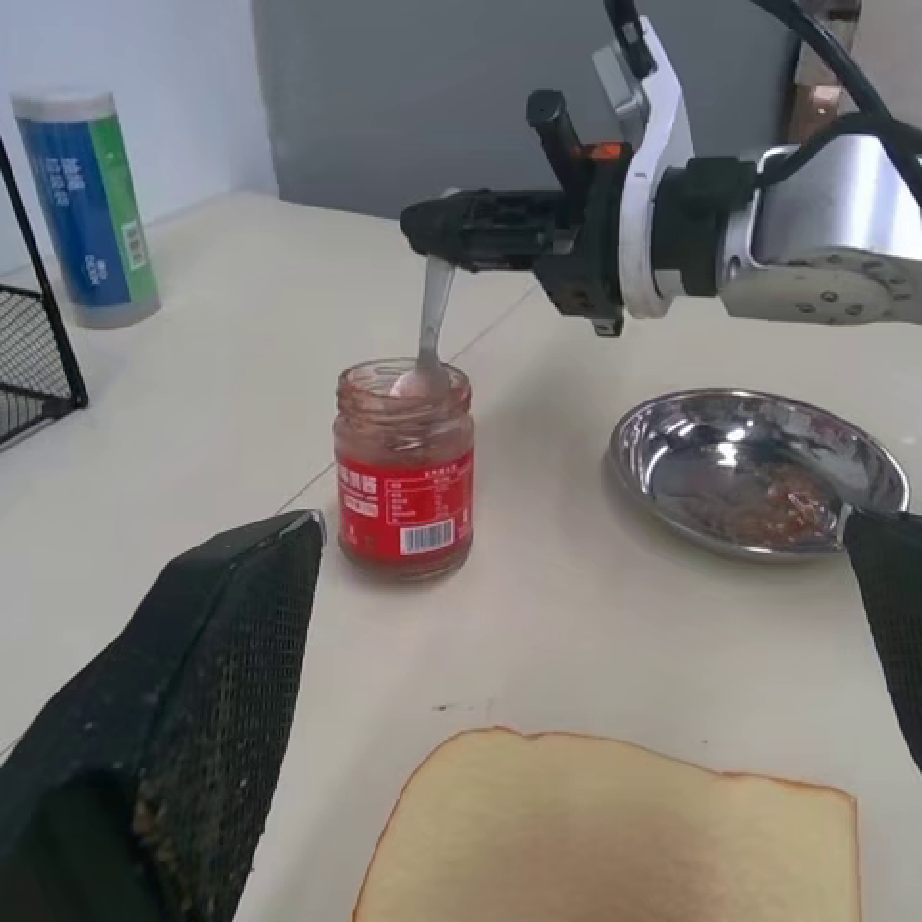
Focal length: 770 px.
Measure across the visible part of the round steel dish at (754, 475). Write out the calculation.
Physical span ≈ 13.4 cm
Opposite edges: (610, 453), (906, 499)
Span in the image = √((906 - 610)² + (499 - 453)²) = 300 px
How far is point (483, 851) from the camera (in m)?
0.212
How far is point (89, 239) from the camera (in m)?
0.482
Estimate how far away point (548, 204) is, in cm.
29.4
